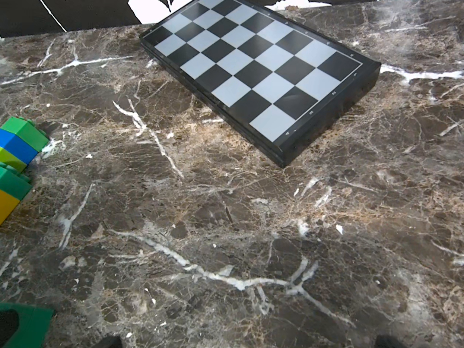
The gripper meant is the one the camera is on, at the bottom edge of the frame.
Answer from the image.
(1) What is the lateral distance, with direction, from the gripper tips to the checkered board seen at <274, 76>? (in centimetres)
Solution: 3.0 centimetres right, approximately.
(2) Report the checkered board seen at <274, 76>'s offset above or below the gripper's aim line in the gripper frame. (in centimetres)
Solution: It's 8.1 centimetres up in the gripper's frame.
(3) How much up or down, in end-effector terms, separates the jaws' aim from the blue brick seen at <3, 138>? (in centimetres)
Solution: 2.1 centimetres up in the wrist view.
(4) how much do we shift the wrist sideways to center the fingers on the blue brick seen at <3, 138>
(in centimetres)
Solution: 28.1 centimetres left, approximately.
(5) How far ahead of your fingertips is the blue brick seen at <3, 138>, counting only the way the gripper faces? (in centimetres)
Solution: Roughly 22.7 centimetres.
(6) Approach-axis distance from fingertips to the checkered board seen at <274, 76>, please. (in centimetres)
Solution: Close to 23.6 centimetres.
